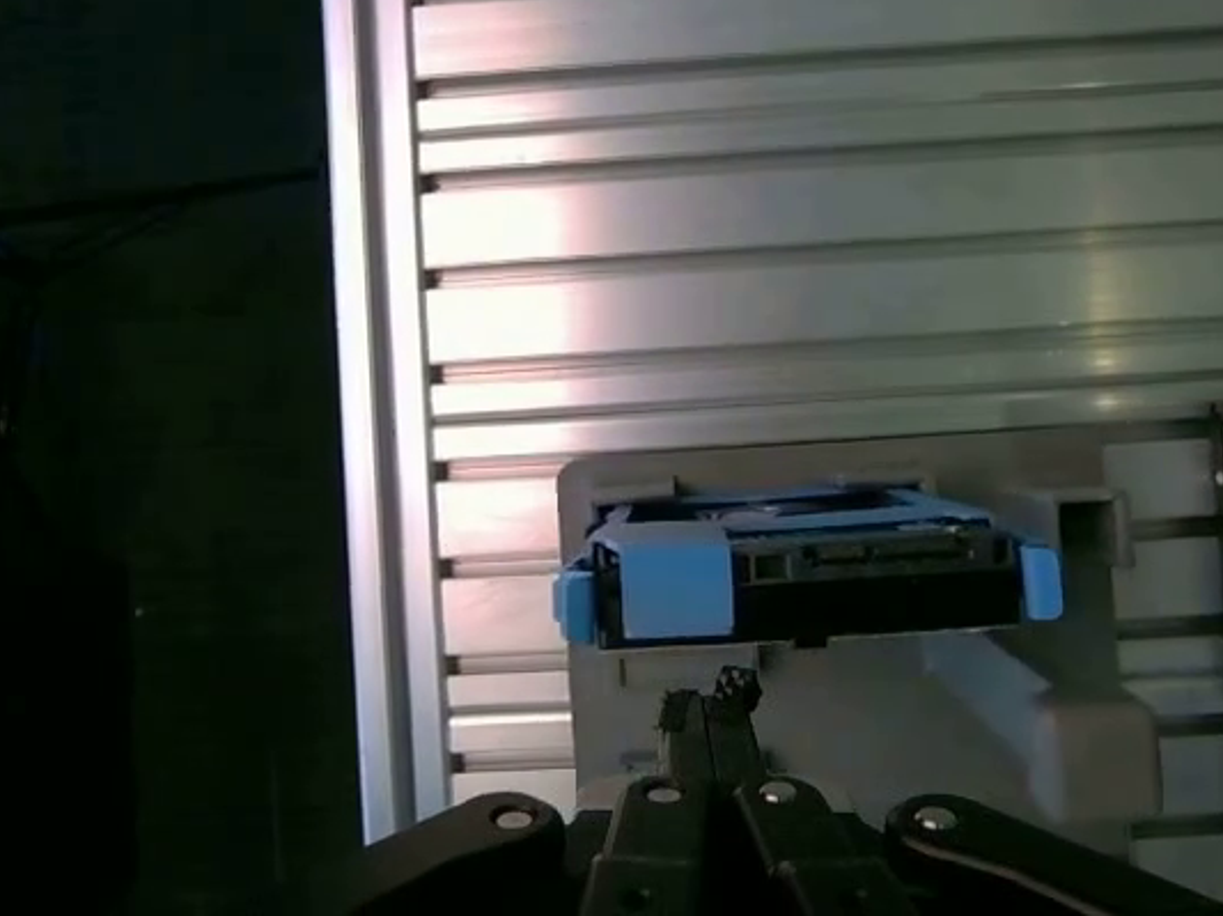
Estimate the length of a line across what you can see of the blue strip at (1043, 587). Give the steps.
True span ≈ 1.7 cm
Endpoints: (1039, 543), (1046, 621)
Apparent span = √((1046 − 1039)² + (621 − 543)²) = 78 px
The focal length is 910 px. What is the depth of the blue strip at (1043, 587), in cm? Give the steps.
Distance = focal length × true span / apparent span = 910 × 1.7 / 78 = 19.8 cm
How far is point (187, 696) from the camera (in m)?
1.184
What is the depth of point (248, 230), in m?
1.202
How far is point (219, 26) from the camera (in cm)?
123.2
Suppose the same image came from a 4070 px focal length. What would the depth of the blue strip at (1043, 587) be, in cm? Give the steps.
Distance = focal length × true span / apparent span = 4070 × 1.7 / 78 = 88.7 cm
